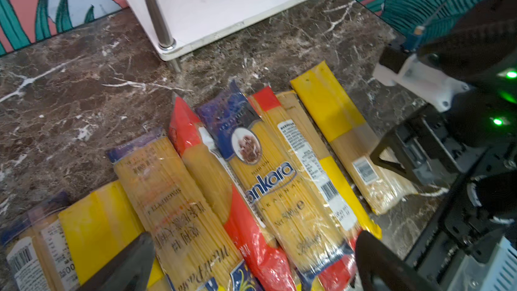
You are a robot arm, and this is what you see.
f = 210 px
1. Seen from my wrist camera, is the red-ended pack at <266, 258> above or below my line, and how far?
15.8 cm down
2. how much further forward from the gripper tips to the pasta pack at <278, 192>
14.3 cm
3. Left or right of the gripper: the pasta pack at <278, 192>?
right
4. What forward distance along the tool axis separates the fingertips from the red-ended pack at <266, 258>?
9.2 cm
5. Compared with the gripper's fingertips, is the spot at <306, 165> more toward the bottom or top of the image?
top
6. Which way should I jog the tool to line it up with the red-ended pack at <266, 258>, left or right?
right
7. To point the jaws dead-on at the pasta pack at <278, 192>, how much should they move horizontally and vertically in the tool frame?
3.6 cm right, 10.9 cm down
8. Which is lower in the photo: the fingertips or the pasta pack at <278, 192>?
the fingertips
